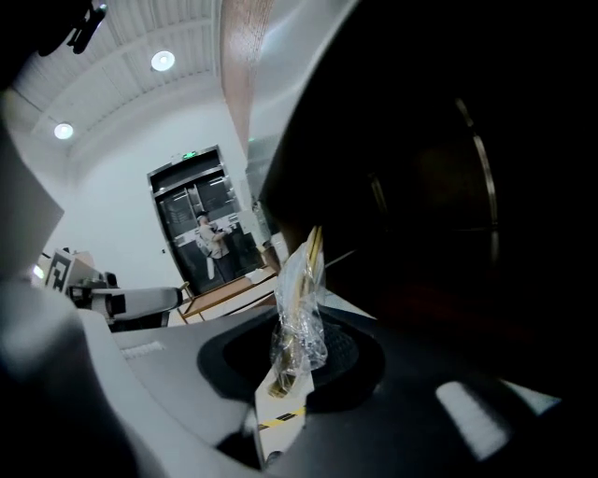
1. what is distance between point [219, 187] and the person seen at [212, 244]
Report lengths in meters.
Roughly 1.33 meters in a straight line.
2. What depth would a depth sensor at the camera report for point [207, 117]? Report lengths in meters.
Looks like 2.55 meters.
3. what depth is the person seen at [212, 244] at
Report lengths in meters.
I'd say 2.85 meters.
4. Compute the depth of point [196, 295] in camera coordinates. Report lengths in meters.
Approximately 2.83 meters.
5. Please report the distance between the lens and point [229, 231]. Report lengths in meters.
Close to 3.08 meters.
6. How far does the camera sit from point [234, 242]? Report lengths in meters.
The depth is 3.09 meters.
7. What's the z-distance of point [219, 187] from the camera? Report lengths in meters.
Close to 2.97 meters.
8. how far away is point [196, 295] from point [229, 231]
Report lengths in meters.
Around 1.79 meters, point to point.
